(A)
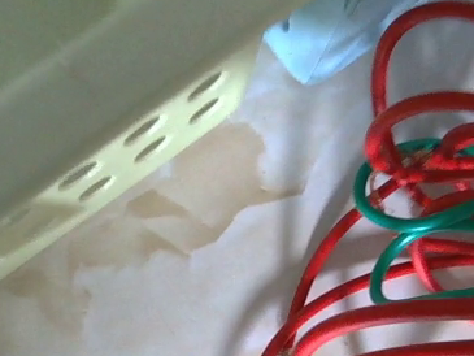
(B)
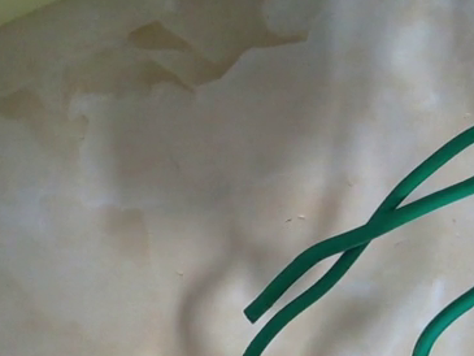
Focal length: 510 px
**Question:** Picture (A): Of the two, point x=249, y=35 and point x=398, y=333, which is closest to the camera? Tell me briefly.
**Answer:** I'd say point x=249, y=35.

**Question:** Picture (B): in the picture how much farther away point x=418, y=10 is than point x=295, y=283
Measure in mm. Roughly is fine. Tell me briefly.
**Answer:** Just about 29 mm.

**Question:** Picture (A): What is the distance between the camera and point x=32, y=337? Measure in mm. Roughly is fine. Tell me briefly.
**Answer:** The camera is 126 mm from point x=32, y=337.

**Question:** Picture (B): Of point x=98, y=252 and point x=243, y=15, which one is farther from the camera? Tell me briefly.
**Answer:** Point x=243, y=15 is further away.

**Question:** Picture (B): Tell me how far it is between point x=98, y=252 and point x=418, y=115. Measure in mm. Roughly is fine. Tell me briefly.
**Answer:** Roughly 92 mm in a straight line.

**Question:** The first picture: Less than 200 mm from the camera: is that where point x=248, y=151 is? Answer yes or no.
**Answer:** yes

